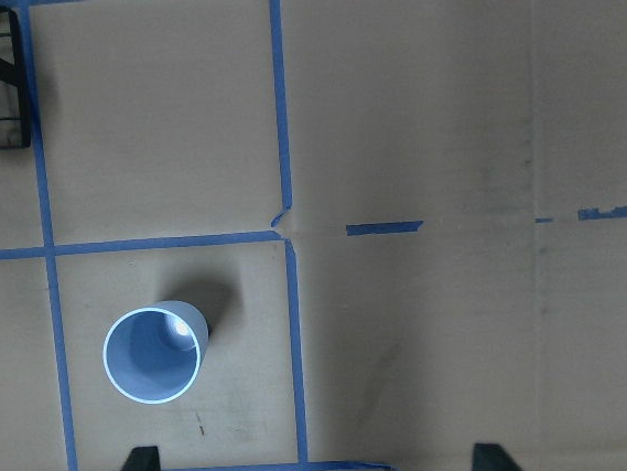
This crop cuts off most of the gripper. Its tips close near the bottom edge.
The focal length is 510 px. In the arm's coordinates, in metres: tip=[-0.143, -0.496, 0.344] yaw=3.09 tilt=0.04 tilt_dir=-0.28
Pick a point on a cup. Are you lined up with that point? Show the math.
Cup: at (155, 346)
Where the gripper would land: (304, 290)
Error right in the picture ≈ -0.146 m
Error up in the picture ≈ -0.053 m
Picture right, in the arm's axes = (cos(yaw), sin(yaw)) = (cos(3.09), sin(3.09)) = (-0.999, 0.052)
Picture up, in the arm's axes = (-sin(yaw), cos(yaw)) = (-0.052, -0.999)
Move = error right × picture right + error up × picture up = -0.146 × (-0.999, 0.052) + (-0.053) × (-0.052, -0.999) = (0.149, 0.045) m
New position = tip + move = (-0.143, -0.496) + (0.149, 0.045) = (0.006, -0.451) m
Distance to move = √(0.149² + 0.045²) = 0.156 m
Lined up (within 0.02 m)? 0.156 ≥ 0.02, so no
